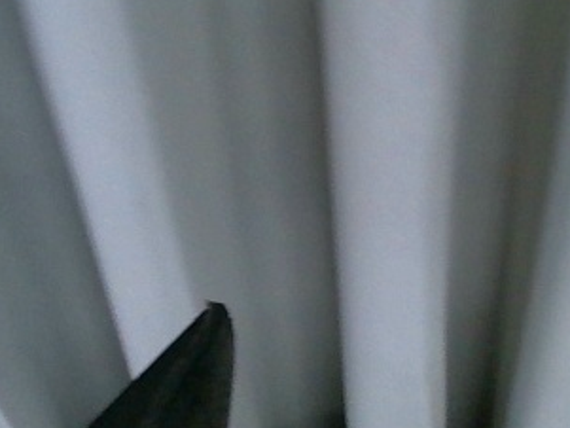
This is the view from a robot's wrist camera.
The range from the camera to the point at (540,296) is 0.390 metres.
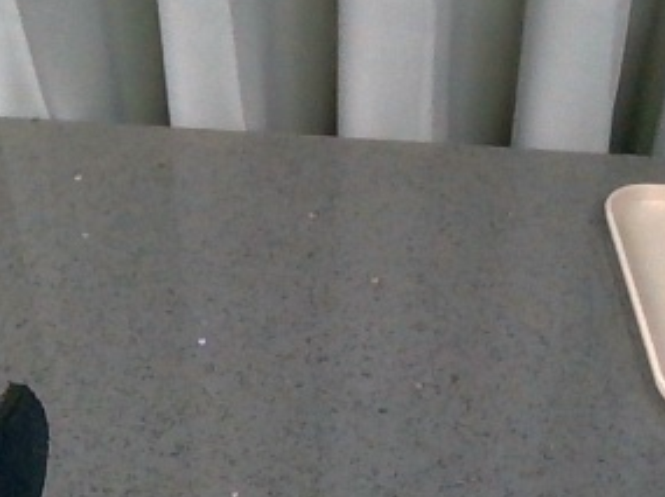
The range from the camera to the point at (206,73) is 0.690 metres.
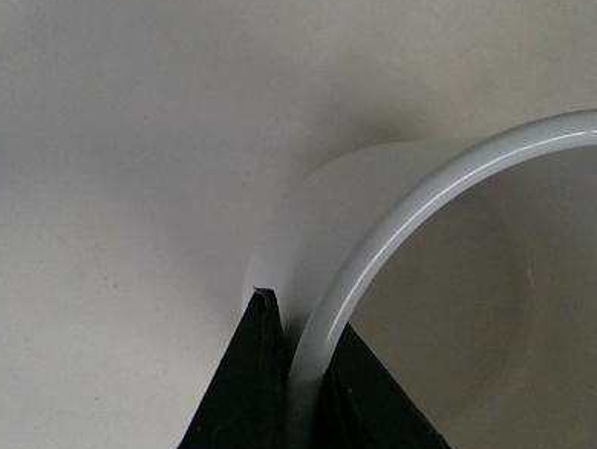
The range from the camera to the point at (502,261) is 0.179 metres.
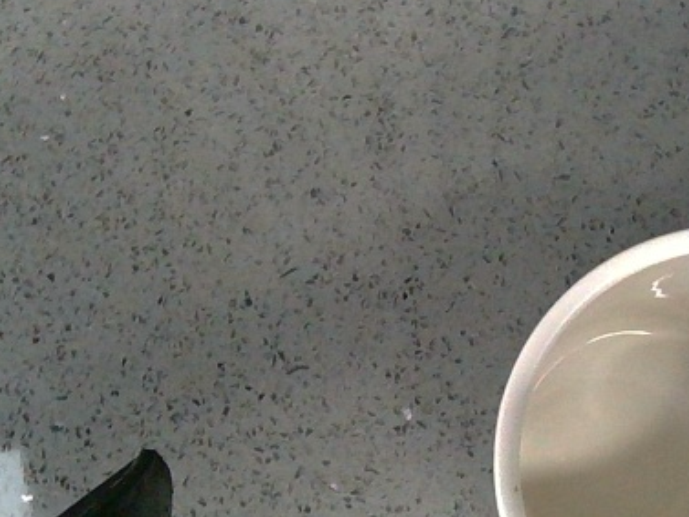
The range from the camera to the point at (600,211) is 0.226 metres.
